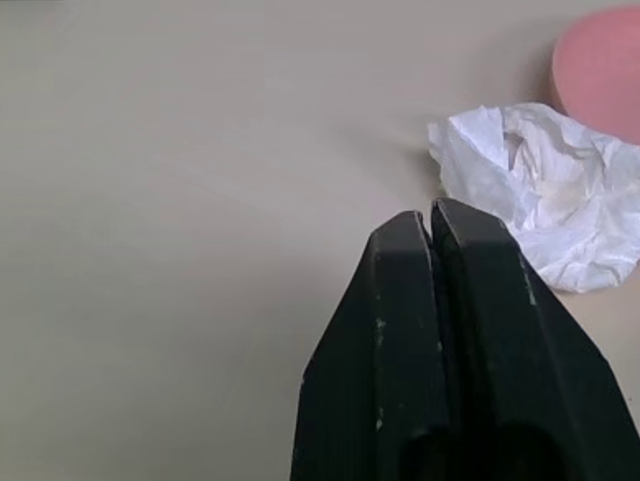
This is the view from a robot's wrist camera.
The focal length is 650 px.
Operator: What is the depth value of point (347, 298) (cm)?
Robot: approx. 7.6 centimetres
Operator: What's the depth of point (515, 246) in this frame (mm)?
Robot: approx. 76 millimetres
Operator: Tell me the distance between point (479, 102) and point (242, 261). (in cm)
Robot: approx. 13.1 centimetres
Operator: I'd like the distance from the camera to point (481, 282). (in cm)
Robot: approx. 7.0 centimetres
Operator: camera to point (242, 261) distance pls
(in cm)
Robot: approx. 19.4 centimetres
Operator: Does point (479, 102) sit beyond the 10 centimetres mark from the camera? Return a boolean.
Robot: true
